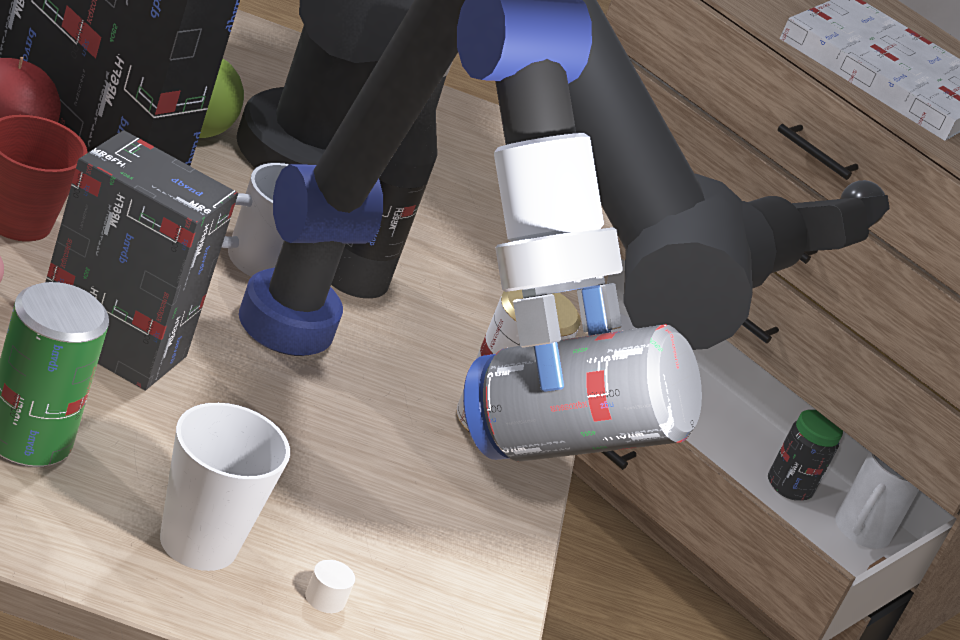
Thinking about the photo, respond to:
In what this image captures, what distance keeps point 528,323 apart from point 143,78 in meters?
0.574

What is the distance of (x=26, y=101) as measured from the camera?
6.261 feet

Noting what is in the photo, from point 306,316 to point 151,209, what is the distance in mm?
205

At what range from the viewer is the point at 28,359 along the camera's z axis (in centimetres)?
158.7

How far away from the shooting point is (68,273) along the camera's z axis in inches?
68.40

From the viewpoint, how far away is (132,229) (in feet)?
5.564

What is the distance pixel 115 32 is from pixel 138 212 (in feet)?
0.940

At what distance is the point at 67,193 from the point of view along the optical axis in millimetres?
1853

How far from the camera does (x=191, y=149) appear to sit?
1.961 metres

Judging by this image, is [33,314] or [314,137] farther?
[314,137]

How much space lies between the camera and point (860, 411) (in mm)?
2797

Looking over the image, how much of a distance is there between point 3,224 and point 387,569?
1.455 ft

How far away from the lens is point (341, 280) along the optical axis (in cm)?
194.7

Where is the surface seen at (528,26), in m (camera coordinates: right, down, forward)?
(0.031, -0.188, 1.475)

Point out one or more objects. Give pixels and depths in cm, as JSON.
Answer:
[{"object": "cup", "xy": [35, 174], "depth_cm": 181.2}]

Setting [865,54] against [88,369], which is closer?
[88,369]

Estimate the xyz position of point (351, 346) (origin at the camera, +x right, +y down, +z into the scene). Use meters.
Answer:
(-0.106, 0.022, 1.891)

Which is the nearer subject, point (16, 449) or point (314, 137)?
point (16, 449)
